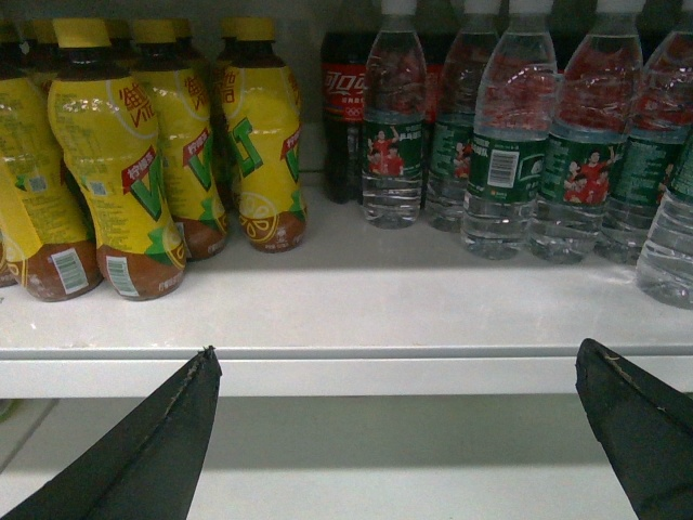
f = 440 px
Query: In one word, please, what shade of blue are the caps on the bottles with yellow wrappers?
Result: Yellow
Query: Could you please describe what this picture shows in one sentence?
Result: A white shelf holds yellow-wrapped tea bottles, dark cola bottles and clear water bottles with green labels, with two dark gripper fingers in the foreground.
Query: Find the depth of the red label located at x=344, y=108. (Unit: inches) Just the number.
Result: 18.5
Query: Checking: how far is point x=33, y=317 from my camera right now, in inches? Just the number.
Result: 13.4
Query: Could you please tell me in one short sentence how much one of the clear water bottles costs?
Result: I can't tell the price from this photo.
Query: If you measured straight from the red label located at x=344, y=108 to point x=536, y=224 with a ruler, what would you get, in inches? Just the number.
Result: 9.2
